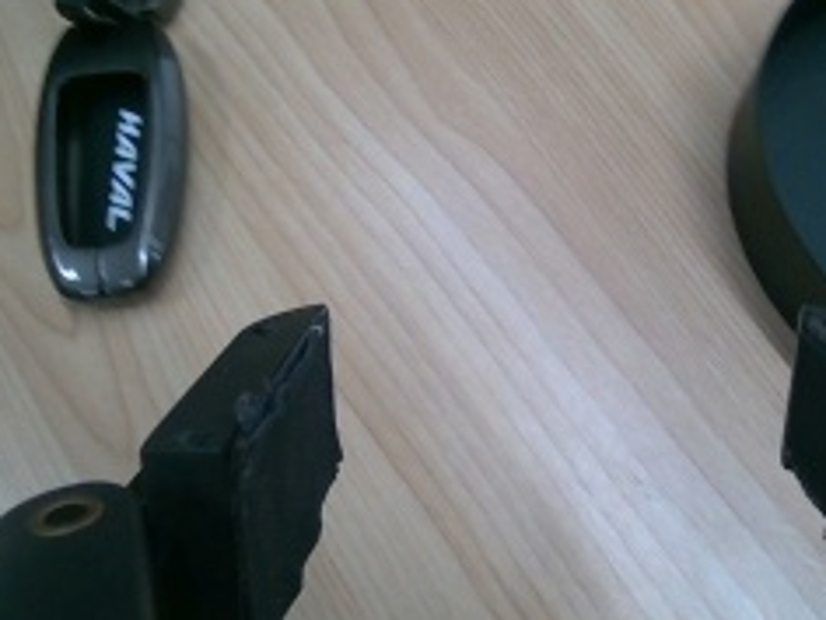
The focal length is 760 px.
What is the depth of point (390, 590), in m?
0.186
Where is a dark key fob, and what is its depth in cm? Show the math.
Position in the image: (113, 106)
Edge pixels: (41, 107), (184, 112)
Size in pixels = sqrt((184 - 41)^2 + (112 - 107)^2) = 143 px
Real size: about 3.9 cm
Distance from the camera = focal length * real size / size in pixels = 760 * 3.9 / 143 = 20.7 cm
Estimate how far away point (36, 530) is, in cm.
6.4
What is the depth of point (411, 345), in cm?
20.8
